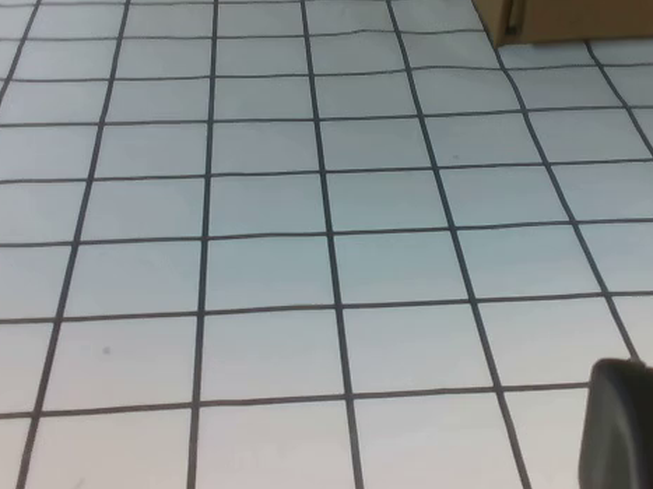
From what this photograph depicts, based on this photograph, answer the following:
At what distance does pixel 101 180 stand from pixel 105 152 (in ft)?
0.065

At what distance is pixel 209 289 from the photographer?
0.302 m

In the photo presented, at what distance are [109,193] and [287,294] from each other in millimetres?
93

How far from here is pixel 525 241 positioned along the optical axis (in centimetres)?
32.1

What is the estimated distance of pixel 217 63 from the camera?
1.373 feet

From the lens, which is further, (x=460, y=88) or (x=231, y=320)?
(x=460, y=88)

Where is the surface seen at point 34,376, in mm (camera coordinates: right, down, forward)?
(-93, 42, 273)

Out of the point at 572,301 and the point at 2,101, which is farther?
the point at 2,101

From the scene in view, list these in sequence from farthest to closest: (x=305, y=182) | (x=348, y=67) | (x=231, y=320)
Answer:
(x=348, y=67)
(x=305, y=182)
(x=231, y=320)

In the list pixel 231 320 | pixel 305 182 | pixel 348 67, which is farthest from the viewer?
pixel 348 67

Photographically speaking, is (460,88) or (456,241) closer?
(456,241)

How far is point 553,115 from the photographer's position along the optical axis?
385mm

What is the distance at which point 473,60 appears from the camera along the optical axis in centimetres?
42.1

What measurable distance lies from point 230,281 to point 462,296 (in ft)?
0.271

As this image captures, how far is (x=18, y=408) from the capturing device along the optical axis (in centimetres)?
26.4

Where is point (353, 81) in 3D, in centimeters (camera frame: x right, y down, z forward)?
(1.3, -7.8, 40.6)

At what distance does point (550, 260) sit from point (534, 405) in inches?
2.69

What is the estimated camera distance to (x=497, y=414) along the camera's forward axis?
26.2 cm

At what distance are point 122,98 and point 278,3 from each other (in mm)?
119

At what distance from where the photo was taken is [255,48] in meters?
0.430

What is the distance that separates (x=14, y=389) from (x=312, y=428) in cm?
9.4

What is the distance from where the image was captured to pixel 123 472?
0.810ft

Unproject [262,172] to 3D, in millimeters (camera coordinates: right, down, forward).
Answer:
(-27, -30, 353)
